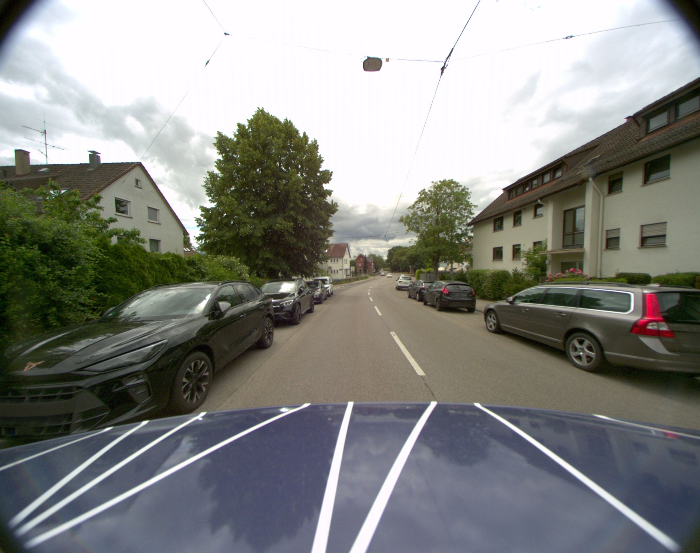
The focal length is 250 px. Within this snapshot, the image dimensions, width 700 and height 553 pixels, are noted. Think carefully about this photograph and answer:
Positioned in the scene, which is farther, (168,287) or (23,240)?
(168,287)

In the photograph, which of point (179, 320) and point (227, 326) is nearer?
point (227, 326)

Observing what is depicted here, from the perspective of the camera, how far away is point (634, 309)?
3.64 m

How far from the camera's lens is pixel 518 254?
2092 centimetres

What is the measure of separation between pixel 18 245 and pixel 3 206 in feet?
2.89

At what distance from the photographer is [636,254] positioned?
11.1 meters

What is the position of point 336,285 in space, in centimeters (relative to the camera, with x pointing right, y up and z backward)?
(-250, -112, -4198)

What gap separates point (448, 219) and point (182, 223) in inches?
1116

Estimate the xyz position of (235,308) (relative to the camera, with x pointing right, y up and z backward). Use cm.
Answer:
(-213, -53, -451)

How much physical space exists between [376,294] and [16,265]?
68.1ft

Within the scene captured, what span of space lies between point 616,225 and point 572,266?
3.52 m

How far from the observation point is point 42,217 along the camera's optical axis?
5.05 m

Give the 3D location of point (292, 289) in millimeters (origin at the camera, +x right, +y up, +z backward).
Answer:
(-2467, -441, -10387)

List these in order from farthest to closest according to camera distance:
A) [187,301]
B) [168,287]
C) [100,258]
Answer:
1. [168,287]
2. [100,258]
3. [187,301]

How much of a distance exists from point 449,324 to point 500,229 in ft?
63.6

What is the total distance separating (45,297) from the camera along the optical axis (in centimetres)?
479

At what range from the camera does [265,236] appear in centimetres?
1994

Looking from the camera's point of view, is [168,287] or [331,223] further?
[331,223]

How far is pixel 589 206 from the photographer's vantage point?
42.0 feet

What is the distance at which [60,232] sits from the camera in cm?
545

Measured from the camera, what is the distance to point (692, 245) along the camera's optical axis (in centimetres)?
924

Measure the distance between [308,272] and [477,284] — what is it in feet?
43.1

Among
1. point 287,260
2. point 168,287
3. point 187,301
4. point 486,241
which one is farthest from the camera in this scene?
point 486,241
